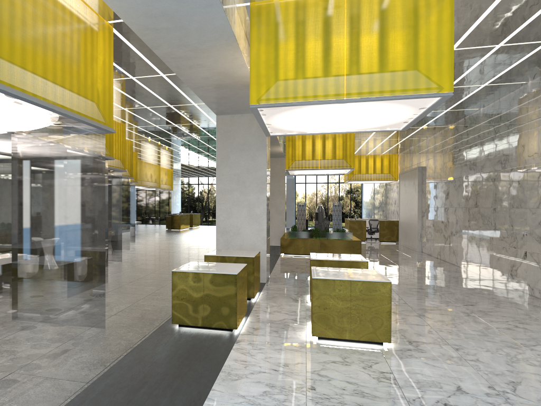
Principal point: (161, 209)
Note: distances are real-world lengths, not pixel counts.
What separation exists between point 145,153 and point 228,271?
2223 centimetres

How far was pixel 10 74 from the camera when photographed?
580 cm

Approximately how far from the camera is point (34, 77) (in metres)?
6.31

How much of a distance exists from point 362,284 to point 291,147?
14.6 m

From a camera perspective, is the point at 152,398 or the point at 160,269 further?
the point at 160,269

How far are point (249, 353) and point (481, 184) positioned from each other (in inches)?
531

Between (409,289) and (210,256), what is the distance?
20.5 ft

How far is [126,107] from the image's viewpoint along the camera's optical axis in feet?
52.6

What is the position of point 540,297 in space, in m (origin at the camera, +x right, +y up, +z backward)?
(10.00, -2.30, -11.88)

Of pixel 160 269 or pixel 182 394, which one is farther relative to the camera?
pixel 160 269

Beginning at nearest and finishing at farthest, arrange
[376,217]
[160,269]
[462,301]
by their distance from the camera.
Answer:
1. [462,301]
2. [160,269]
3. [376,217]

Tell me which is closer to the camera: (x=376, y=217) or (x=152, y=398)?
(x=152, y=398)

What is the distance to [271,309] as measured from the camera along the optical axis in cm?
1058

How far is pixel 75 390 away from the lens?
19.4 feet

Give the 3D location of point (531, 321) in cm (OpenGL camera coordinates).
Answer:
(788, -237, -961)

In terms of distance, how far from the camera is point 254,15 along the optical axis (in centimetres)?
775

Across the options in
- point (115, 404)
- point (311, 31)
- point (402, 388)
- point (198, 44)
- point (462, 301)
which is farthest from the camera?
point (462, 301)

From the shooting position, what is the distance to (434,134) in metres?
21.6

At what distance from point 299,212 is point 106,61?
58.4 feet

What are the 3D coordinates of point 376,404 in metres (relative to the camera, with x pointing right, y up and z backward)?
(2.63, -2.39, -5.53)

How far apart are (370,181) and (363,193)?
1938 centimetres

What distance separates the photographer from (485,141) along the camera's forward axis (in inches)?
614

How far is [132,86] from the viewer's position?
43.2 feet
